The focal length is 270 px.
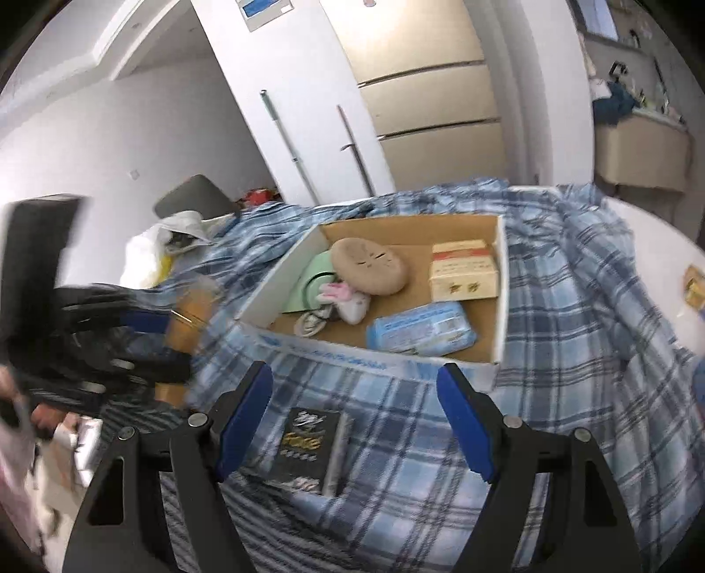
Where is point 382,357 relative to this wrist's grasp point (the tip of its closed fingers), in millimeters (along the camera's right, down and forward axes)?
(20, 7, 54)

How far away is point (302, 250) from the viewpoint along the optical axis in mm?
342

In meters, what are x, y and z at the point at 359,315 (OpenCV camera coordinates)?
(0.008, 0.020, 0.249)

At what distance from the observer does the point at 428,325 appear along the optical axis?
0.652ft

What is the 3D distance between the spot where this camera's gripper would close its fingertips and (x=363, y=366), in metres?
0.082

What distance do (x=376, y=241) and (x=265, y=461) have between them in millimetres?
278

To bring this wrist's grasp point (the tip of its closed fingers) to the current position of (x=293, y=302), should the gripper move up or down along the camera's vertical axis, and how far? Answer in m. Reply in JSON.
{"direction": "up", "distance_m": 0.027}

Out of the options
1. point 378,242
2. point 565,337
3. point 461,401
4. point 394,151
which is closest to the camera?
point 461,401

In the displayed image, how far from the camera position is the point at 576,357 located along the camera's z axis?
15.2cm

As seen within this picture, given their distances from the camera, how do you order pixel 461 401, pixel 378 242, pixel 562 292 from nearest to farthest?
pixel 461 401
pixel 562 292
pixel 378 242

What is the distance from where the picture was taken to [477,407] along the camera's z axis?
79mm

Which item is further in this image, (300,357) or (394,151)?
(394,151)

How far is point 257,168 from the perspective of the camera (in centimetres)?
312.1

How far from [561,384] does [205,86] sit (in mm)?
3812

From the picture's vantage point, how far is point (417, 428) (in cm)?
17.0

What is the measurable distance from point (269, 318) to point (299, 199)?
1.773 m

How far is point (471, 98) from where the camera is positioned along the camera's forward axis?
754 mm

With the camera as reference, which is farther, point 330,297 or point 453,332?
point 330,297

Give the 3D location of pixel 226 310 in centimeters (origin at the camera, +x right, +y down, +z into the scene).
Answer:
(-17.1, 2.3, 34.3)

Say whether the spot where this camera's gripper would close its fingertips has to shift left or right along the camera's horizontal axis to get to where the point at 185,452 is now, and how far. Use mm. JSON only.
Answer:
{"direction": "left", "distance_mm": 48}

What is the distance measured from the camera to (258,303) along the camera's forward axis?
0.284 metres

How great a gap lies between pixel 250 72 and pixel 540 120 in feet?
5.575

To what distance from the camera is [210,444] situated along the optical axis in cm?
6.5

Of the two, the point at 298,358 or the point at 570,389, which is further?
the point at 298,358

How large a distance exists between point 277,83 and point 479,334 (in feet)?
5.947

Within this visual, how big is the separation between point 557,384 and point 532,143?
4.938ft

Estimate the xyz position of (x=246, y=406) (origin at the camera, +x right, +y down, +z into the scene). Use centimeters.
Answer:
(-3.7, 4.0, 8.5)
